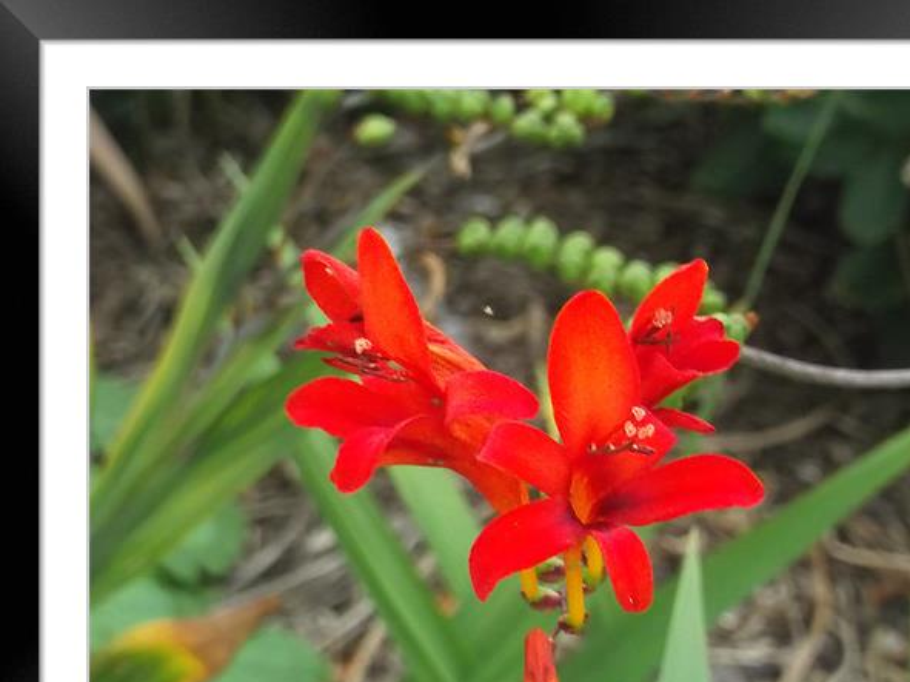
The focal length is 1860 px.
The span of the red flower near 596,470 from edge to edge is 6.5 cm.
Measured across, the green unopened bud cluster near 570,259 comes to 1.3 cm.
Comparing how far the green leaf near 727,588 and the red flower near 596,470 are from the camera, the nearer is the red flower.
